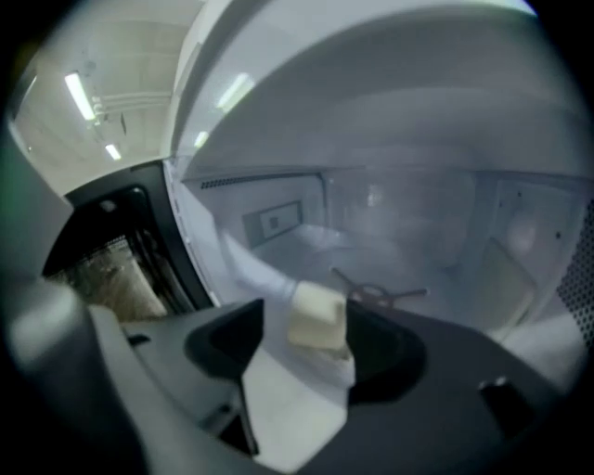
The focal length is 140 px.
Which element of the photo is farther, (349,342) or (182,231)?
(182,231)

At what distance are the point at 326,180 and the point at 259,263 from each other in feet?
0.734

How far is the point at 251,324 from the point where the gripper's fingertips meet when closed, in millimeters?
38

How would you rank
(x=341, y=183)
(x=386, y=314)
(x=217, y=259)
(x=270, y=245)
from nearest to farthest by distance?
(x=386, y=314) → (x=217, y=259) → (x=270, y=245) → (x=341, y=183)

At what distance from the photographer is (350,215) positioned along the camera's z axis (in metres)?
0.301

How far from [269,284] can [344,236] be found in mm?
204

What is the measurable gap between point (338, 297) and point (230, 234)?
0.145 metres

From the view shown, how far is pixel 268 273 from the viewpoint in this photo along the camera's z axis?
21.7 centimetres

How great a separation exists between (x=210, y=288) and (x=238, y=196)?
0.120m

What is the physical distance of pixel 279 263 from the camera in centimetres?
24.2

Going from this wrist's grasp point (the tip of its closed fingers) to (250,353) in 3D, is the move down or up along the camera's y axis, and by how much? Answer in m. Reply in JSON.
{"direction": "down", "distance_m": 0.024}

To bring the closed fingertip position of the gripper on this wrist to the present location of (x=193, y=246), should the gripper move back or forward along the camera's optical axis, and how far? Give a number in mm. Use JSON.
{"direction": "forward", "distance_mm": 21}

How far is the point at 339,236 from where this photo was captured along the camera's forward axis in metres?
0.327

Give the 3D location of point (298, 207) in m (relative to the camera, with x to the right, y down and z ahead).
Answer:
(0.000, -0.054, 0.278)

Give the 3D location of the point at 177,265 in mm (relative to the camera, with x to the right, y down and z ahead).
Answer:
(-133, 35, 123)

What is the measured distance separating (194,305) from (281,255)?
0.158m

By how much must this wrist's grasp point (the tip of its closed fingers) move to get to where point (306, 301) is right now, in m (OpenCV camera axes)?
(0.015, 0.012, 0.019)

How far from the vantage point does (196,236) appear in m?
0.126

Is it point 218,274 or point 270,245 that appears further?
point 270,245

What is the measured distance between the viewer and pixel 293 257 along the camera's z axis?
26.6cm

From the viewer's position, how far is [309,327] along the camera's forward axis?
112mm

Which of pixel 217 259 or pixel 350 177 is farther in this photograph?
pixel 350 177

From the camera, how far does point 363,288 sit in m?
0.188

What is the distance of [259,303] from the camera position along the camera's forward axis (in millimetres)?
89

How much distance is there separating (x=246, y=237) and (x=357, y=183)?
23.6cm

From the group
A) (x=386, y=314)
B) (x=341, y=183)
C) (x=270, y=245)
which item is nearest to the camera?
(x=386, y=314)

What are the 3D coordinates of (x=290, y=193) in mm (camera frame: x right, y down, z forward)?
(-16, -75, 250)
